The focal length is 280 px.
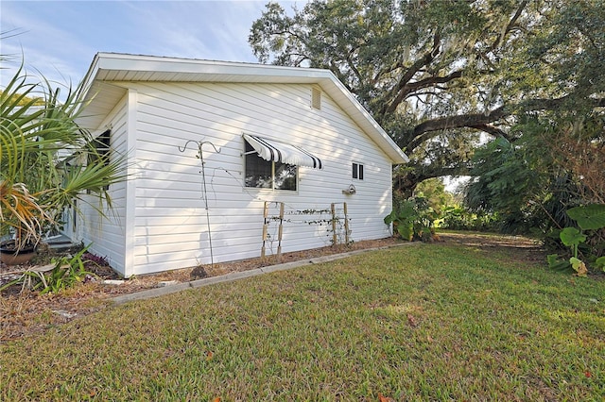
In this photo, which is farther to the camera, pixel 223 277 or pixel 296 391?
pixel 223 277

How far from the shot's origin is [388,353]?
258cm

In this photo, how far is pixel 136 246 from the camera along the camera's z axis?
15.9 ft

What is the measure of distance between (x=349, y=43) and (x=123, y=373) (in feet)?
50.3

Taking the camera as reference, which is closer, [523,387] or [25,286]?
[523,387]

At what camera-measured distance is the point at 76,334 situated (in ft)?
9.18

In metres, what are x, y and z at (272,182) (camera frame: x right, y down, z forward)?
(-0.75, -0.46, 6.95)

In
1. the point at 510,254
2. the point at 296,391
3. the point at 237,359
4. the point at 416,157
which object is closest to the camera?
the point at 296,391

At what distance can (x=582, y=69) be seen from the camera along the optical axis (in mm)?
6180

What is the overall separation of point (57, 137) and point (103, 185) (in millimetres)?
928

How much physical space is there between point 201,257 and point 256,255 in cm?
136

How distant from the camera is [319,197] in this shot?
27.3 ft

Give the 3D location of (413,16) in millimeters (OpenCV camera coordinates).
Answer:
(4361, -7255, 10891)

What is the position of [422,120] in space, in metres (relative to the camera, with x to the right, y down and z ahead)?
(6.41, -4.33, 14.86)

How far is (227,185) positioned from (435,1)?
9812 mm

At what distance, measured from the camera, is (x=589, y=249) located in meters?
6.41

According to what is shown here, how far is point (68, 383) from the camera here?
2.11 m

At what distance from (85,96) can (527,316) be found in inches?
315

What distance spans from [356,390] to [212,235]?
4.48 m

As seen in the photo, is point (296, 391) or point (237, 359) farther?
point (237, 359)

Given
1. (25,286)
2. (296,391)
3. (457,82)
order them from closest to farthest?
(296,391)
(25,286)
(457,82)

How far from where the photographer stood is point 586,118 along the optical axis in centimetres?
664

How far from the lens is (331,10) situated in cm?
1360
